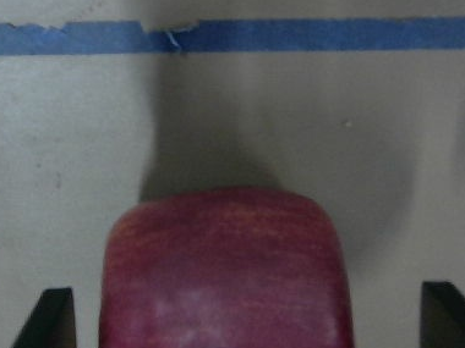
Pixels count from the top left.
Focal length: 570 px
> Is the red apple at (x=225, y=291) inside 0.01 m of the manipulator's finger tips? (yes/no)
no
